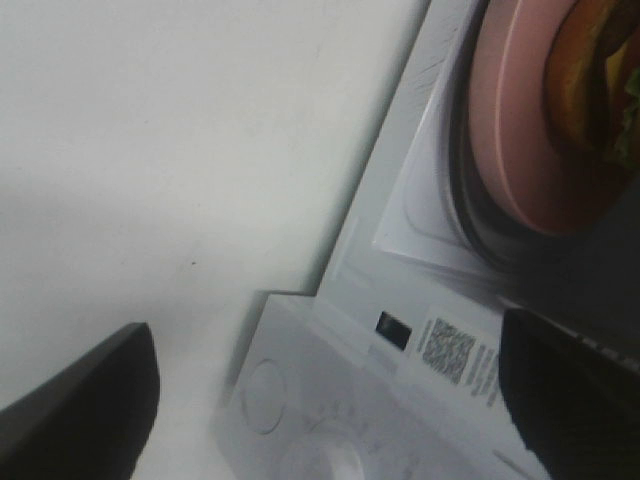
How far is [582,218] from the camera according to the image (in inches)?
13.18

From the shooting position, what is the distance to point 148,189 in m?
0.237

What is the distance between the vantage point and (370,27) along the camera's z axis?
0.283 meters

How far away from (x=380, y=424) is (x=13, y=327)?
0.535ft

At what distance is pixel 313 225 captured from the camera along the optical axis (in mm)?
303

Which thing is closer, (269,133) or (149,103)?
(149,103)

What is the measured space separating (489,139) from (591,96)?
85 millimetres

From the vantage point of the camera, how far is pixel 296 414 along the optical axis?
232 mm

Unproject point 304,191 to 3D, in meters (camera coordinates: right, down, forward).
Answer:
(-0.009, -0.018, 0.290)

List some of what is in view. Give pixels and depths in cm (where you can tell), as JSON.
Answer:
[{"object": "round dial", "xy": [335, 460], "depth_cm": 21.0}, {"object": "code sticker", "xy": [447, 345]}]

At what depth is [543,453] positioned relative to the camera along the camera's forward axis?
3.95 inches

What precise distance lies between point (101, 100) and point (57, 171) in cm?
3.5

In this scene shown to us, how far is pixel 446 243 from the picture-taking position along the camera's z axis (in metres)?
0.303

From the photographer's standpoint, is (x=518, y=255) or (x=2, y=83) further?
(x=518, y=255)

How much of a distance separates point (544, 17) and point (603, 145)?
0.083 meters

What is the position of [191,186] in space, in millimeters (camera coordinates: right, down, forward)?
(-64, -18, 250)

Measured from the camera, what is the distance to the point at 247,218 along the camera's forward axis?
0.901 feet
